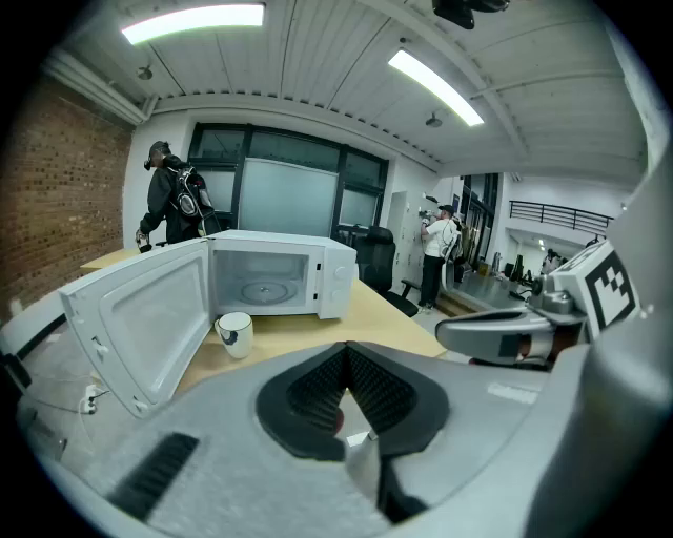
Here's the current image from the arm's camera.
Estimate the camera's range to point <441, 241>. In metres, please. No need to be exact. Format: JSON
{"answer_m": 2.0}
From the camera, how far is point <388, 213>? In metres, please. No need to be exact. Format: JSON
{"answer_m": 2.6}
Camera distance of point <373, 335>? In metres, please. No need to be exact. Format: JSON
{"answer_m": 0.5}
Along the viewing direction, how far away is point <323, 216>? In metres, please. No need to be exact. Format: JSON
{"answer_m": 2.5}
How far does point <296, 268> lie from the point of view of this shot? In metres, please. No need to be exact. Format: JSON
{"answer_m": 0.7}
What's the camera depth reading for point <274, 156>? In metres, please. No need to be exact. Format: JSON
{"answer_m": 2.0}
How far from the camera would you say point <344, 187> is? In metres, please. No need to be exact. Format: JSON
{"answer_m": 2.5}
